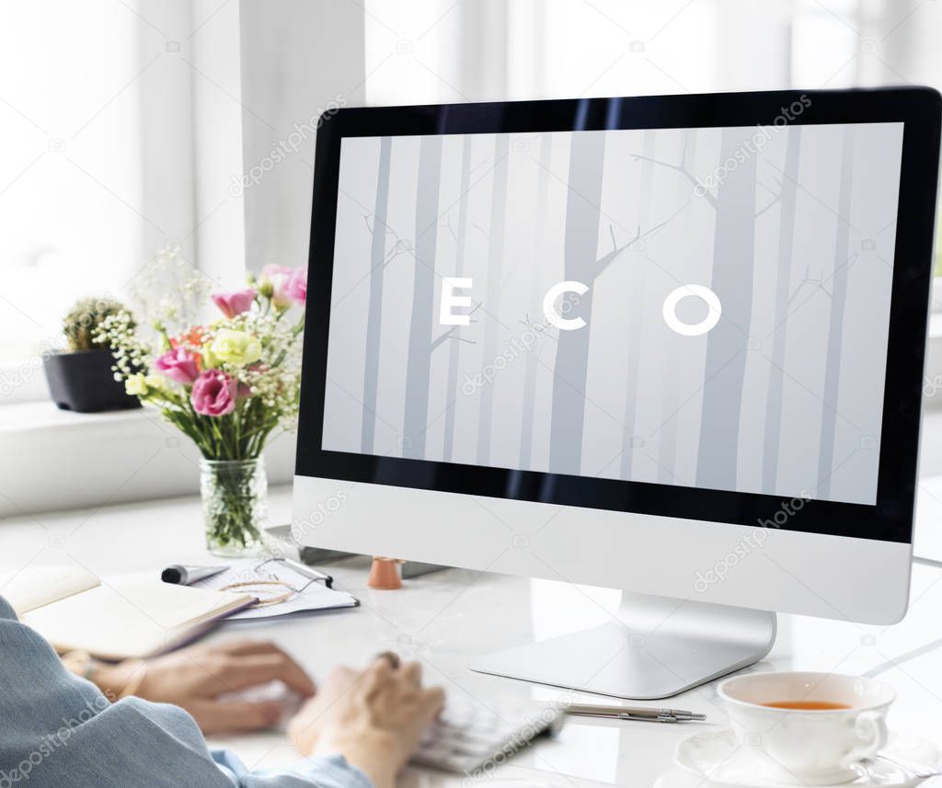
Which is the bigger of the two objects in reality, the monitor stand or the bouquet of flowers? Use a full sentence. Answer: Between the monitor stand and the bouquet of flowers, the one that would be longer end to end is the bouquet of flowers.
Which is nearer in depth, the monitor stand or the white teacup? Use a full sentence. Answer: Measured from the camera, the closer of the monitor stand and the white teacup is the white teacup.
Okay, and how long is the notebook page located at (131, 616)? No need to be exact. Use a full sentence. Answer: Taking its longest dimension, the notebook page located at (131, 616) measures about 17 centimetres.
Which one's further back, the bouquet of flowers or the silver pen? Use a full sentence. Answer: As for the bouquet of flowers and the silver pen, the farther away is the bouquet of flowers.
